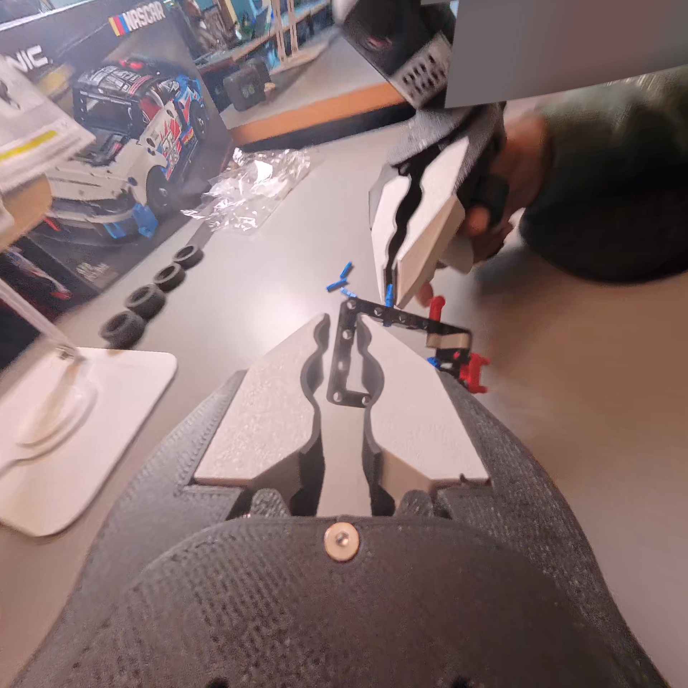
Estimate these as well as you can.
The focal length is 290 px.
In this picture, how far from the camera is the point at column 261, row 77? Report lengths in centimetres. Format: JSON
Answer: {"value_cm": 71}
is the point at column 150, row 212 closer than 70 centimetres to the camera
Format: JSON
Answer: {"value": true}
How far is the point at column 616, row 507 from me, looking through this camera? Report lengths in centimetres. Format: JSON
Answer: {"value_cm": 15}
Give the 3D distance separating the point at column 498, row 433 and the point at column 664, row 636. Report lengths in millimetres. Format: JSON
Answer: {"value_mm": 143}
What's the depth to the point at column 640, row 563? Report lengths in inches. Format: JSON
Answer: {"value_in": 5}
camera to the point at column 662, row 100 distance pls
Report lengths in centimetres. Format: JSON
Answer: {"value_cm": 21}
